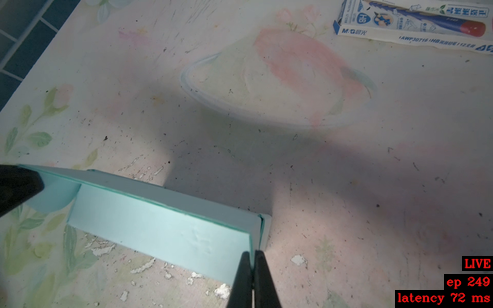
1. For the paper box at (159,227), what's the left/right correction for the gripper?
My estimate is 5.9 centimetres left.
